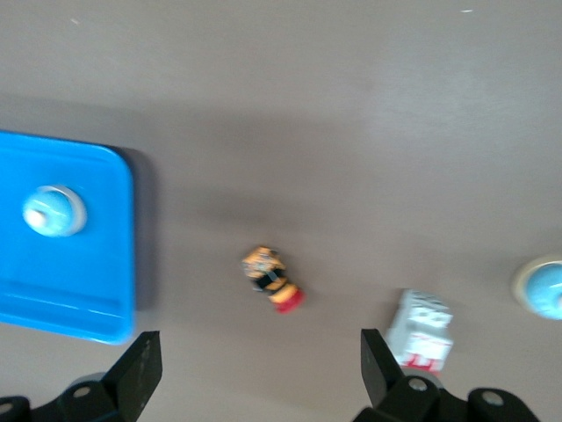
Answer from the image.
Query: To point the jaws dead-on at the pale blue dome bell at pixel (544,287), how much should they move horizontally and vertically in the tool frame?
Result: Right: 278 mm and down: 36 mm
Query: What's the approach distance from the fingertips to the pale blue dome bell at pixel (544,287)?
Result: Approximately 172 mm
